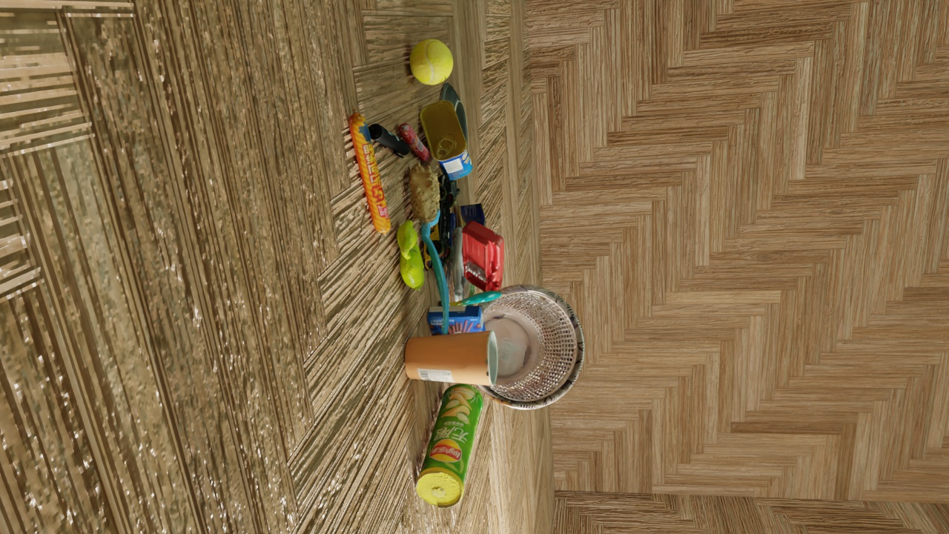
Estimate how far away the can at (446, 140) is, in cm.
108.6
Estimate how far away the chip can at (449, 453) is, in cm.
107.3
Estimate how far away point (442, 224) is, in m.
1.05
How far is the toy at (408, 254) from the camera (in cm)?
93.4
